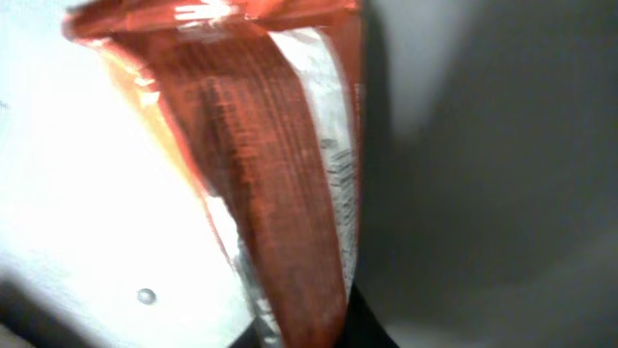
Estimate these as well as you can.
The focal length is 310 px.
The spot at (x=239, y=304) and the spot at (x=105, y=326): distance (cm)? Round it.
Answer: roughly 5 centimeters
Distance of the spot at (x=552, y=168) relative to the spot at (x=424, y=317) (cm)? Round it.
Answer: roughly 6 centimeters
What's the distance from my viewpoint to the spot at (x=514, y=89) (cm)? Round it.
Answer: roughly 8 centimeters
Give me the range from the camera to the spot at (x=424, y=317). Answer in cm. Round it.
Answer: roughly 10 centimeters
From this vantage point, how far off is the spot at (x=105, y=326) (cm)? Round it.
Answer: roughly 10 centimeters
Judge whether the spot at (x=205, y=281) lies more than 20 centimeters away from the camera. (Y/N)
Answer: N
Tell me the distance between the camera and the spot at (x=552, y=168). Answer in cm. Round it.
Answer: roughly 8 centimeters
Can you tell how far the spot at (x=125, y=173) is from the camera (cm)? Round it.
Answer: roughly 9 centimeters
